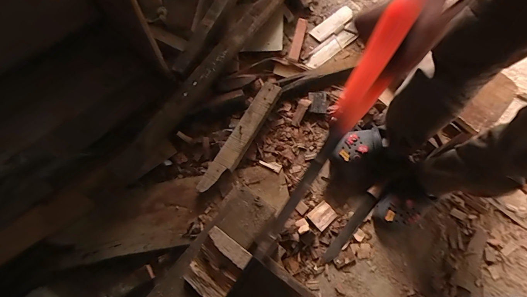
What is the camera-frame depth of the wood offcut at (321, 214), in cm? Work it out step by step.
Opposite edges: (313, 224), (331, 206)
Actual size across the view ≈ 7.2 cm
Size in pixels = √((331 − 313)² + (224 − 206)²) = 25 px
Focal length ≈ 300 px
Depth = focal length × actual size / size in pixels = 300 × 7.2 / 25 = 86.4 cm
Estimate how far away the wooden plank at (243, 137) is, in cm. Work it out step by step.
Opposite edges: (276, 85), (203, 192)
Actual size across the view ≈ 38.9 cm
Size in pixels = √((276 − 203)² + (192 − 85)²) = 130 px
Depth = focal length × actual size / size in pixels = 300 × 38.9 / 130 = 89.8 cm
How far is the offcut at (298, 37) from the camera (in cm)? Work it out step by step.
Opposite edges: (303, 18), (292, 61)
Actual size across the view ≈ 16.2 cm
Size in pixels = √((303 − 292)² + (61 − 18)²) = 44 px
Depth = focal length × actual size / size in pixels = 300 × 16.2 / 44 = 110.5 cm
